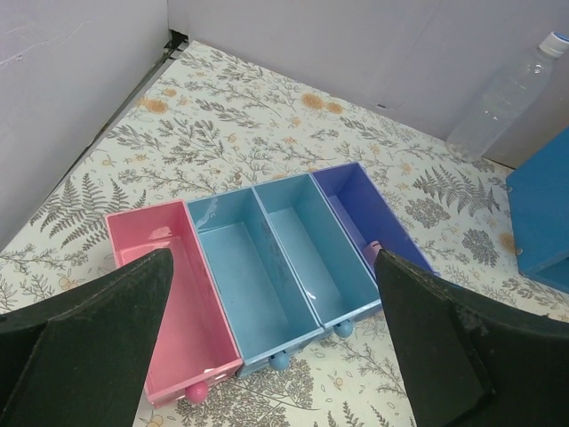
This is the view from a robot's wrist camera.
1. What distance separates the spot at column 522, row 143 from the camera? Report lengths in cm.
61.4
2. I want to know how far the spot at column 240, row 245 is from the spot at column 23, row 171. Report lengths in cm.
25.3
3. What's the z-distance of the spot at column 240, row 245 from the camera? Report lengths in cm.
41.3
